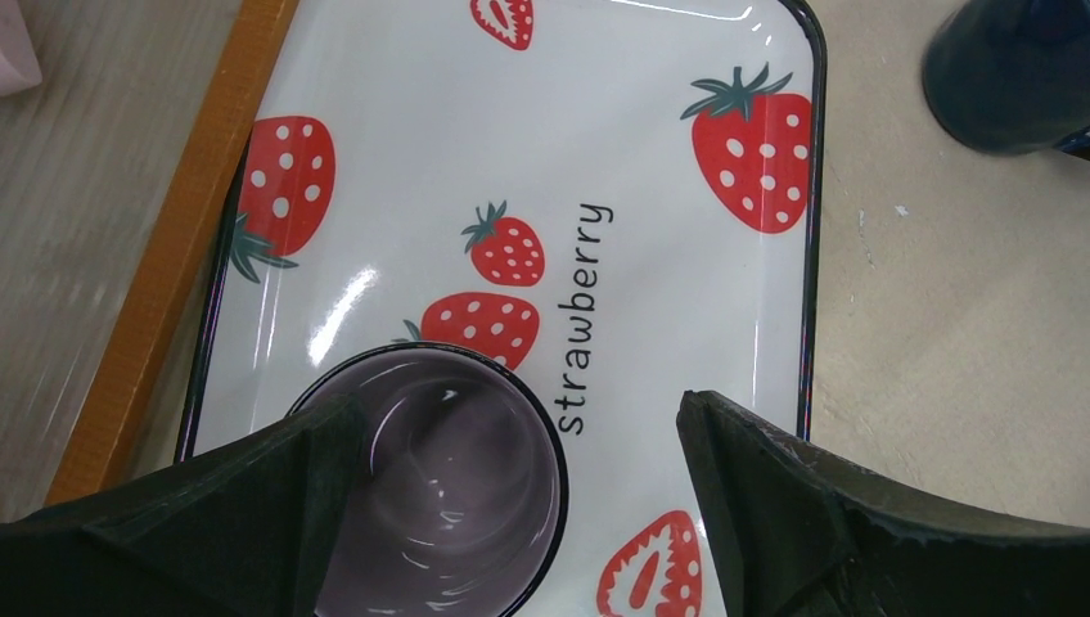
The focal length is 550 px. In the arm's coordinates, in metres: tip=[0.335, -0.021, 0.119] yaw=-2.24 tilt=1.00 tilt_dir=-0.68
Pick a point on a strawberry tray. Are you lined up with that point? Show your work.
Strawberry tray: at (527, 183)
Going straight down, the gripper lands at: (529, 407)
Offset right in the image ≈ -0.002 m
Offset up in the image ≈ 0.104 m
Image right, in the arm's axes = (cos(yaw), sin(yaw)) = (cos(-2.24), sin(-2.24)) = (-0.620, -0.784)
Image up, in the arm's axes = (-sin(yaw), cos(yaw)) = (0.784, -0.620)
Move = offset right × image right + offset up × image up = -0.002 × (-0.620, -0.784) + 0.104 × (0.784, -0.620) = (0.083, -0.063) m
Target = tip + move = (0.335, -0.021) + (0.083, -0.063) = (0.418, -0.084) m
Distance to move = √(0.083² + (-0.063)²) = 0.104 m
Lined up (within 0.02 m)? 0.104 ≥ 0.02, so no
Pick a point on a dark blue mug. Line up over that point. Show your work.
Dark blue mug: at (1008, 52)
Going straight down, the gripper lands at: (529, 407)
Offset right in the image ≈ 0.213 m
Offset up in the image ≈ 0.156 m
Image right, in the arm's axes = (cos(yaw), sin(yaw)) = (cos(-2.24), sin(-2.24)) = (-0.620, -0.784)
Image up, in the arm's axes = (-sin(yaw), cos(yaw)) = (0.784, -0.620)
Move = offset right × image right + offset up × image up = 0.213 × (-0.620, -0.784) + 0.156 × (0.784, -0.620) = (-0.010, -0.264) m
Target = tip + move = (0.335, -0.021) + (-0.010, -0.264) = (0.325, -0.285) m
Distance to move = √((-0.010)² + (-0.264)²) = 0.264 m
Already lined up (within 0.02 m)? 0.264 ≥ 0.02, so no
